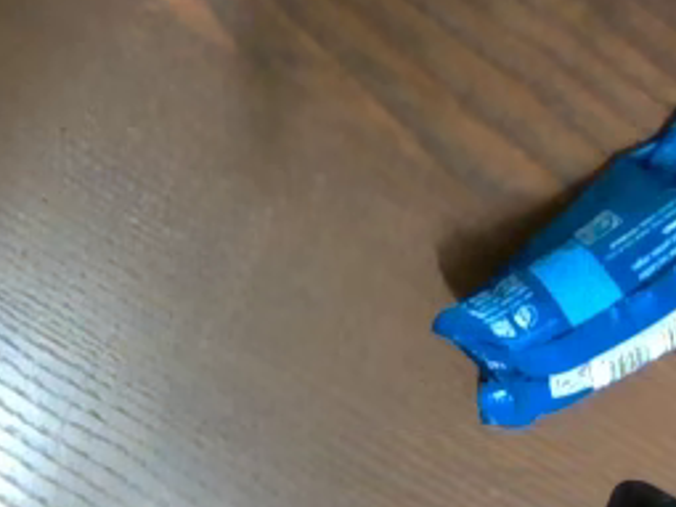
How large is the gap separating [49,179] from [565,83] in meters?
0.171

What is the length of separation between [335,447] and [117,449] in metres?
0.073

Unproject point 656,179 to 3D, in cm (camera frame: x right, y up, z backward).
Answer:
(9.7, 2.4, -29.0)

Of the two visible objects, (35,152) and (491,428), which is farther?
(491,428)

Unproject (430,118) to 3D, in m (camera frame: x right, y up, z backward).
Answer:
(0.029, 0.044, -0.289)

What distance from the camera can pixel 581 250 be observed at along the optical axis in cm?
27.2

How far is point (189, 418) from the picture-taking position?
0.287 m

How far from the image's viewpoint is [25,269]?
0.274 meters

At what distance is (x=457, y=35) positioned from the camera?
288 mm

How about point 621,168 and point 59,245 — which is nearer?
point 59,245

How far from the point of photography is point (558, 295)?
0.876 ft

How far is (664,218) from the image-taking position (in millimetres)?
278

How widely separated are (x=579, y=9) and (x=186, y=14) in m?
0.126

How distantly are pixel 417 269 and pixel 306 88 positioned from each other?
0.070 metres

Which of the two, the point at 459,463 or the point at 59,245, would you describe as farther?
the point at 459,463

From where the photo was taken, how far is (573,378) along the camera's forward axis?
0.903 ft

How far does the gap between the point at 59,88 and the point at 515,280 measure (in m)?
0.154

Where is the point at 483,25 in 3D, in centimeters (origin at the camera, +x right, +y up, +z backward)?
(4.5, 7.4, -28.9)

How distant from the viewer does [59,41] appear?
26.8 centimetres

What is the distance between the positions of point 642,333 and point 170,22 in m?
0.172

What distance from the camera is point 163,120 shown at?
0.905 ft
